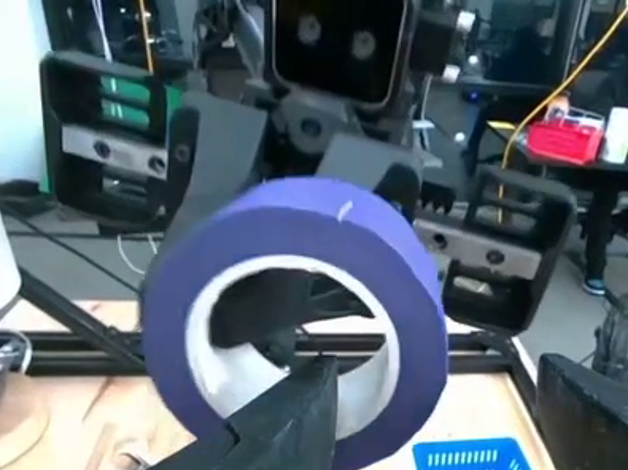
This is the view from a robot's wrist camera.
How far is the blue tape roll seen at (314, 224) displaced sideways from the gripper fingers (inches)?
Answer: It comes to 1.0 in to the left.
